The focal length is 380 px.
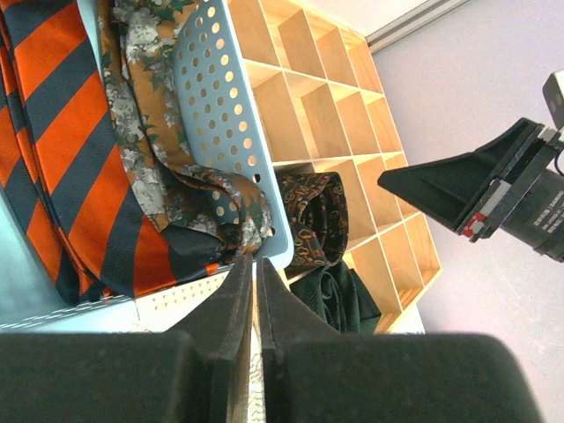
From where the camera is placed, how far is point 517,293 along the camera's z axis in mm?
655

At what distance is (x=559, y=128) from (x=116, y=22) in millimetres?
369

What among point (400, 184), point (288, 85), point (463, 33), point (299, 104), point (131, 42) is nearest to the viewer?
point (131, 42)

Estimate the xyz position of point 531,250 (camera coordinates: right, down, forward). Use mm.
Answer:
(407, 64, 634)

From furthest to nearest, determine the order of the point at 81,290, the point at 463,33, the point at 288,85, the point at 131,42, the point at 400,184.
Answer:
the point at 463,33, the point at 288,85, the point at 400,184, the point at 131,42, the point at 81,290

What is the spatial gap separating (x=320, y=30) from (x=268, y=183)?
375 millimetres

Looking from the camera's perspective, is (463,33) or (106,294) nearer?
(106,294)

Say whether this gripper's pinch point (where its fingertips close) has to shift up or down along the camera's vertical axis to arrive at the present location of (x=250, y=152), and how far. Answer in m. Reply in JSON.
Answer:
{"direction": "up", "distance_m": 0.068}

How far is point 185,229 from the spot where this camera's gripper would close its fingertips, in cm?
15.8

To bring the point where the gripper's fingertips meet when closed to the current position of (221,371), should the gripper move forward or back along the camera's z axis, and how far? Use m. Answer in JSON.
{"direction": "back", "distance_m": 0.103}

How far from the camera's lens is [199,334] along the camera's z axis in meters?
0.07

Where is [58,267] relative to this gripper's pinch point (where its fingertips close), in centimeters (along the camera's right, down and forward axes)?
(-13.0, 1.5, 8.0)

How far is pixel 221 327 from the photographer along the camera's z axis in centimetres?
7.9

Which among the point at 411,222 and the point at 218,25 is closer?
the point at 218,25

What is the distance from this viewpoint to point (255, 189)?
294mm

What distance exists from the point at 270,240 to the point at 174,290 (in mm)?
112

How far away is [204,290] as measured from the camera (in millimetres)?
225

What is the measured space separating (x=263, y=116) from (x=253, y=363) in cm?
38.5

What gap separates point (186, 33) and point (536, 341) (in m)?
0.71

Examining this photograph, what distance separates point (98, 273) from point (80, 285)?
0.059ft

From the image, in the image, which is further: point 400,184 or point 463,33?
point 463,33

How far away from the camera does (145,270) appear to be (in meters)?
0.24

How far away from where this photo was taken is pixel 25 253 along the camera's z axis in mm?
220

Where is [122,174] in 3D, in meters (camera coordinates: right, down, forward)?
(-0.121, -0.028, 0.279)

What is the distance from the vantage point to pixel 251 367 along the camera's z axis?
93mm

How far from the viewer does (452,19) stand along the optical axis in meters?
0.65

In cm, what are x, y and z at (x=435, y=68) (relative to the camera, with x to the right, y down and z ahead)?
(26.9, -25.2, 68.0)
